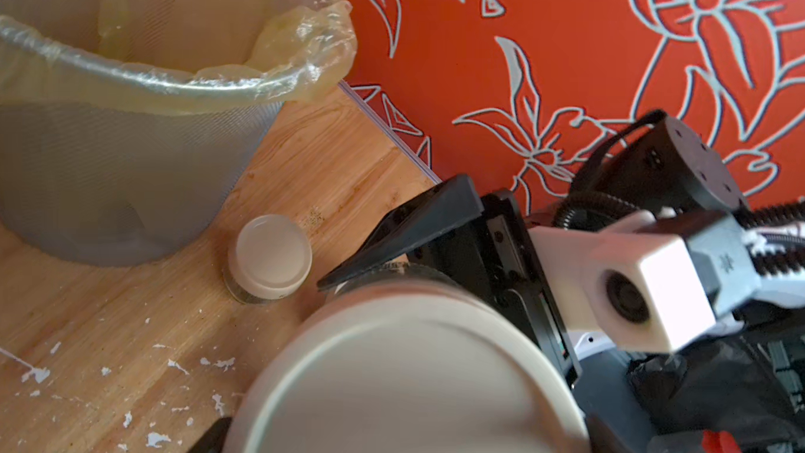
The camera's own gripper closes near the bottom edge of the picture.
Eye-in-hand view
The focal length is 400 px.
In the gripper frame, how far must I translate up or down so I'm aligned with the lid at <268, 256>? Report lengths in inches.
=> 5.3 in down
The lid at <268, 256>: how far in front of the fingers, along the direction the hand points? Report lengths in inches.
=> about 11.1 in
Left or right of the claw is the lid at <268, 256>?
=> left
